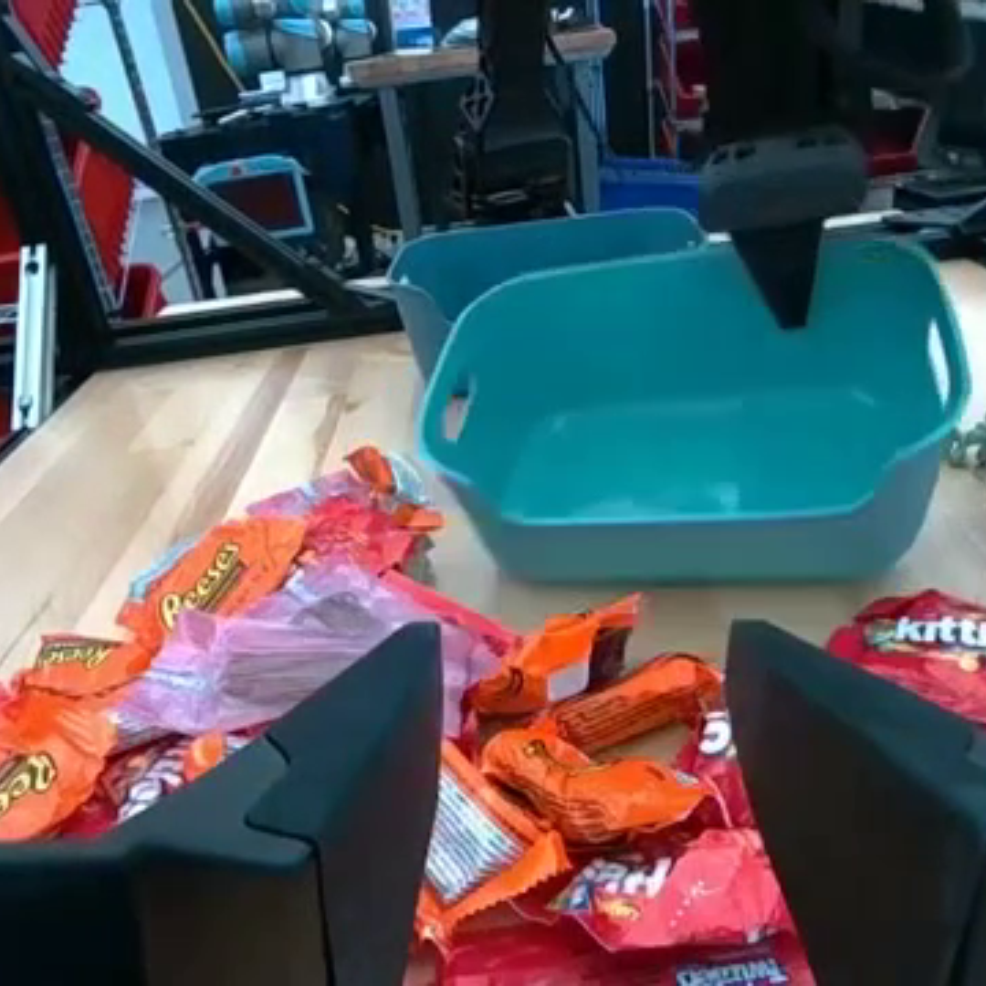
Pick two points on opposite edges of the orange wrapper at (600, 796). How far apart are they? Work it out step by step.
Real size ≈ 6.2 cm
Opposite edges: (483, 759), (679, 822)
Size in pixels = sqrt((679 - 483)^2 + (822 - 759)^2) = 206 px
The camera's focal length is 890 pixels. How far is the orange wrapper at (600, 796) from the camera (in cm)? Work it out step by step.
Depth = focal length * real size / size in pixels = 890 * 6.2 / 206 = 26.8 cm
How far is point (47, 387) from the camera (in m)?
0.663
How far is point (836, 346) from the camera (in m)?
0.412
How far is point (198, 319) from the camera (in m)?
0.777
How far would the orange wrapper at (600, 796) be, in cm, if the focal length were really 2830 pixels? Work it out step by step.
Depth = focal length * real size / size in pixels = 2830 * 6.2 / 206 = 85.2 cm
